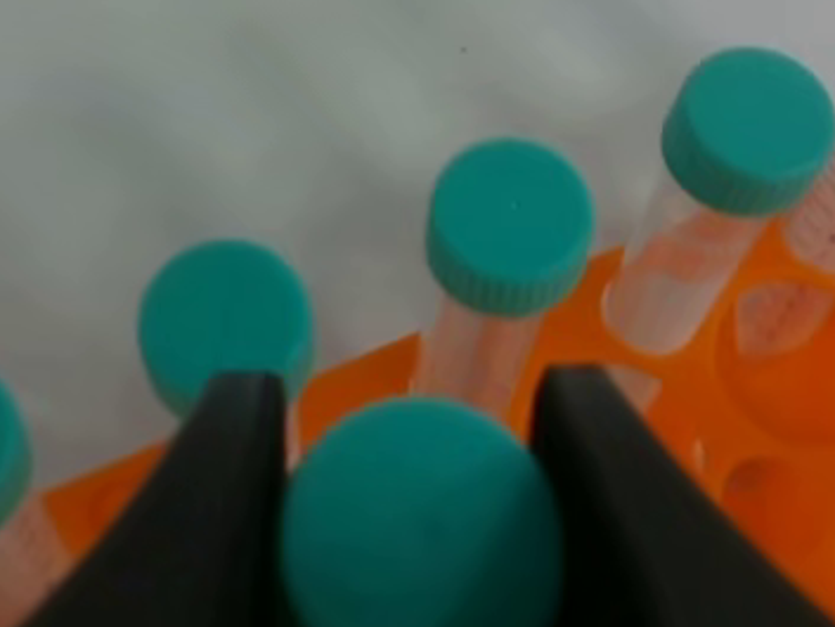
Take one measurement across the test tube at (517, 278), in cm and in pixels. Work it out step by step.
Real span ≈ 1.8 cm
Opposite edges: (428, 264), (572, 288)
Span in pixels = √((572 − 428)² + (288 − 264)²) = 146 px
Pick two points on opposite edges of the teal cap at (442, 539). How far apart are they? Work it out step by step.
Real span ≈ 1.9 cm
Opposite edges: (280, 539), (561, 539)
Span in pixels = 561 − 280 = 281 px
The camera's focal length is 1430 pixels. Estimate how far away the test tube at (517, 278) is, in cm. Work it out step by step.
Depth = focal length × real span / span in pixels = 1430 × 1.8 / 146 = 17.6 cm
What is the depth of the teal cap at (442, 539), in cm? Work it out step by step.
Depth = focal length × real span / span in pixels = 1430 × 1.9 / 281 = 9.7 cm
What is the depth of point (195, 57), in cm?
31.9
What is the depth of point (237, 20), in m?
0.325
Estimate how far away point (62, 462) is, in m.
0.267
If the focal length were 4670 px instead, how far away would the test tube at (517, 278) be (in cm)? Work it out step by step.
Depth = focal length × real span / span in pixels = 4670 × 1.8 / 146 = 57.6 cm
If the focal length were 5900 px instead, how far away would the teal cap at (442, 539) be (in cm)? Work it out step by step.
Depth = focal length × real span / span in pixels = 5900 × 1.9 / 281 = 39.9 cm
